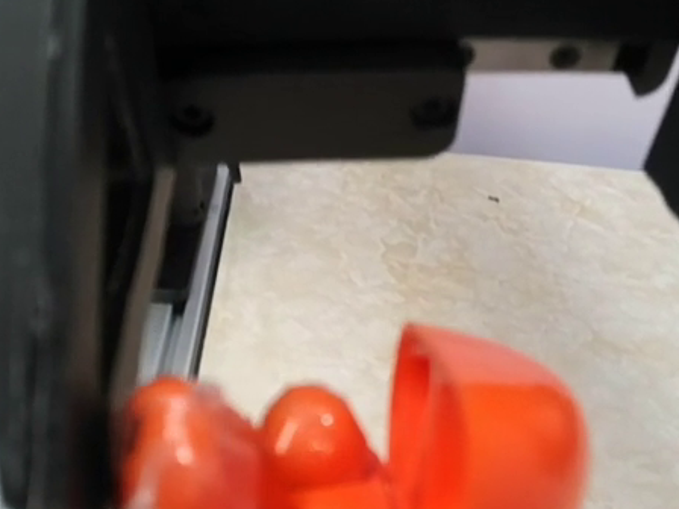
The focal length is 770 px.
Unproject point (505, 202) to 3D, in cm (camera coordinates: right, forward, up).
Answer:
(14.4, 66.4, 4.5)

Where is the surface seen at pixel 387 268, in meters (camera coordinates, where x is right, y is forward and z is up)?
(0.034, 0.557, -0.010)

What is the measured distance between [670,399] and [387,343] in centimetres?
18.3

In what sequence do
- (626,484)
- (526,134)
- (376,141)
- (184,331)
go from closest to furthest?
(376,141)
(626,484)
(184,331)
(526,134)

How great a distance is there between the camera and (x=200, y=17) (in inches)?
4.32

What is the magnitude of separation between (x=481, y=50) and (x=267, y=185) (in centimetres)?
52.8

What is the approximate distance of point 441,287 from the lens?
54.5cm

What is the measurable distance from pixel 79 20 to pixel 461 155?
27.20 inches

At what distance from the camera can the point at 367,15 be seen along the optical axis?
113 millimetres

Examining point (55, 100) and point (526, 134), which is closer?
point (55, 100)

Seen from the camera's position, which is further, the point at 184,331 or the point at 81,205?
the point at 184,331

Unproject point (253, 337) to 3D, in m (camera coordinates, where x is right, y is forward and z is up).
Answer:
(-0.053, 0.476, -0.051)

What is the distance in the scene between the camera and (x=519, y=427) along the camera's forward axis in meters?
0.063

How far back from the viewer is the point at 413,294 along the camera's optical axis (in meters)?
0.533

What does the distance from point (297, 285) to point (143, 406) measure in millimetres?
453

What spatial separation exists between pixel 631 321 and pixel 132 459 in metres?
0.516

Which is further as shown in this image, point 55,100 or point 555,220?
point 555,220

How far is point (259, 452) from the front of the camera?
79mm

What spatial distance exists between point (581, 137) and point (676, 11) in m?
0.704

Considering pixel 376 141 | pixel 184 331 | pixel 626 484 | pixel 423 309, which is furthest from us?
pixel 423 309

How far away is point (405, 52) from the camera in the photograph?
4.63 inches

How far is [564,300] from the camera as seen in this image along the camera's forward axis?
1.794 ft

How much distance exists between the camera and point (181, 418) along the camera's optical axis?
73mm
